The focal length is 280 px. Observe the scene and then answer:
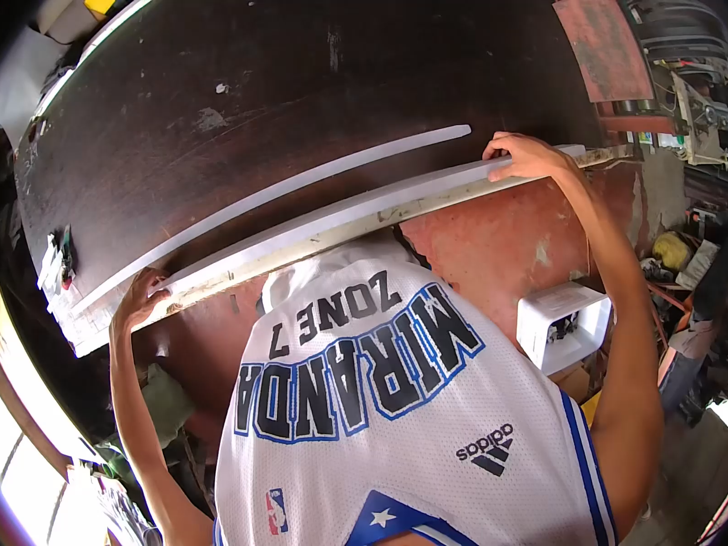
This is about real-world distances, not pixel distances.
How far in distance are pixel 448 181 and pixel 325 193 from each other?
20.8 cm

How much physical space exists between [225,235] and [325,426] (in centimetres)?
38.3

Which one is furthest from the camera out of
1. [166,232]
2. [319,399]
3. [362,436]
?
[166,232]

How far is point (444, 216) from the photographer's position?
4.241 feet

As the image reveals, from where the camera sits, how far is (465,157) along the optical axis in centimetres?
46.3

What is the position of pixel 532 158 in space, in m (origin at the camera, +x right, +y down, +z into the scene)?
(0.258, -0.177, 0.350)

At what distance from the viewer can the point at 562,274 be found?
5.100 ft

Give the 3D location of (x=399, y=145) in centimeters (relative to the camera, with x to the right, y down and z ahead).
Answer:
(6.0, -21.9, 44.4)

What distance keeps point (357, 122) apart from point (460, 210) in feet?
3.249

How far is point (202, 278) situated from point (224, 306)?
0.969m

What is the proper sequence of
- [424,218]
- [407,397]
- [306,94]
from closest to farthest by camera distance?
[407,397], [306,94], [424,218]

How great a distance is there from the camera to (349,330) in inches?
11.91

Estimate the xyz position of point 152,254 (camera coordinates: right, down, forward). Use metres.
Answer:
(-0.415, -0.036, 0.433)

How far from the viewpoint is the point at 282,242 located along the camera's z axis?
1.436ft

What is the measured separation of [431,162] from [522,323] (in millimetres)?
1452

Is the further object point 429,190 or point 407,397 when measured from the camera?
point 429,190

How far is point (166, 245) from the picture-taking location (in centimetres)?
44.2

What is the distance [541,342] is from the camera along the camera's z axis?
128.4cm

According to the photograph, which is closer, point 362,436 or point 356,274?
point 362,436

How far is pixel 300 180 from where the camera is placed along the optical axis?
0.446 m

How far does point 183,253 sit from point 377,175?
1.288 ft

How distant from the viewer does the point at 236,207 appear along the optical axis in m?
0.446

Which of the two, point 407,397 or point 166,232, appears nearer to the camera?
point 407,397
